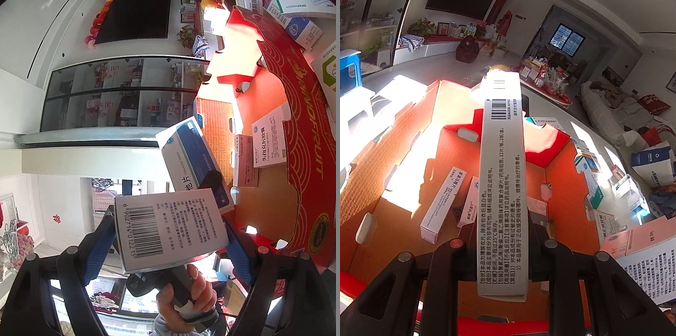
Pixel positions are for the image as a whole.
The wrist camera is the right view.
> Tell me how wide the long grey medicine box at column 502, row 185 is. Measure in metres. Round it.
Approx. 0.02 m.
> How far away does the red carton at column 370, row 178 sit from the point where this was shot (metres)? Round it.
Approx. 0.14 m.
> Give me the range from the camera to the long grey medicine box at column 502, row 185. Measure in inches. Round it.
Approx. 3 in.
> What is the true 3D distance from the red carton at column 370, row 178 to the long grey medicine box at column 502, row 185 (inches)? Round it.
Approx. 6 in.
